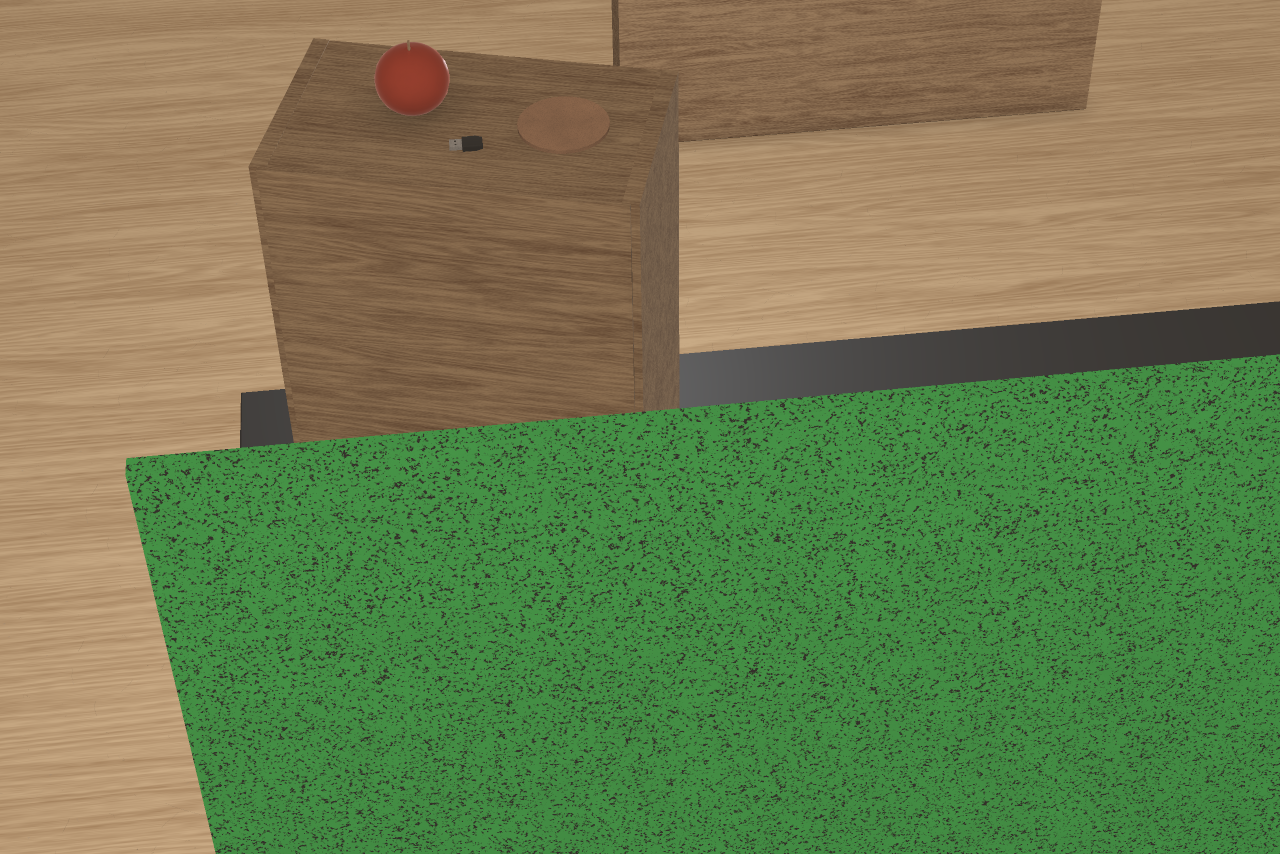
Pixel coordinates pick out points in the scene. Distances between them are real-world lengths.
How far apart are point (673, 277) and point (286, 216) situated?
0.429m

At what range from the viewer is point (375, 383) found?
2.261m

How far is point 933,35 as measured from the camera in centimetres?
415.8

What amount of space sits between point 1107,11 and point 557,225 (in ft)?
9.093

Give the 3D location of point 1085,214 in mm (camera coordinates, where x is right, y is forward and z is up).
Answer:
(810, 4081, 386)

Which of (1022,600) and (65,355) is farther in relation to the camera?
(65,355)

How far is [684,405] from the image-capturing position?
9.199 feet

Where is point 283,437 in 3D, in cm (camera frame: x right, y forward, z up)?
(-44.0, 277.1, -1.3)

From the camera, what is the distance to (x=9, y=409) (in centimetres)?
373.7

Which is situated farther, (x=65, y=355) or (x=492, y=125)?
(x=65, y=355)

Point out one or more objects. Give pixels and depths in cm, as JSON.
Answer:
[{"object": "plug", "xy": [466, 143], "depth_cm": 211.3}]

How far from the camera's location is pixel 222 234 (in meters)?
4.073

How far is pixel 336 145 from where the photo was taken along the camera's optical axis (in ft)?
6.973

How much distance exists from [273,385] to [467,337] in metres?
1.637

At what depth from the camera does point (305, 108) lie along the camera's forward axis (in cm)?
217.0

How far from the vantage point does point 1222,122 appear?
4.282 meters

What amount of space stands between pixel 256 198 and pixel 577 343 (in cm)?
33.5
